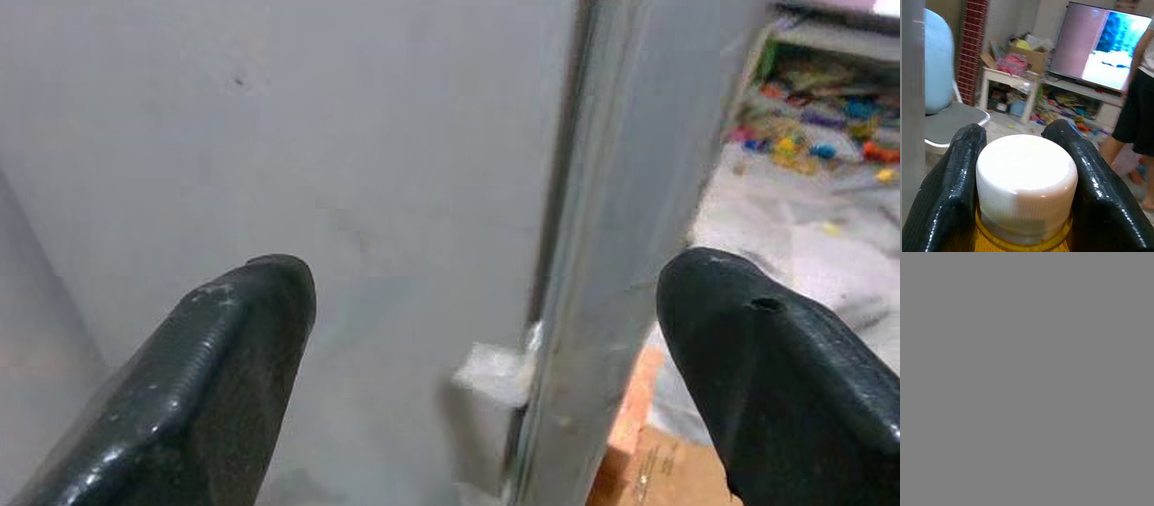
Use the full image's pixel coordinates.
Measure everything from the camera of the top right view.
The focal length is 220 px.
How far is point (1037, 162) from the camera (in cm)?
6.4
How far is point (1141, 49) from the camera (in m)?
1.137
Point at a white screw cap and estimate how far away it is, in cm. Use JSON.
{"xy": [1026, 181], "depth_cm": 5.7}
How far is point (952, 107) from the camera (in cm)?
109.3
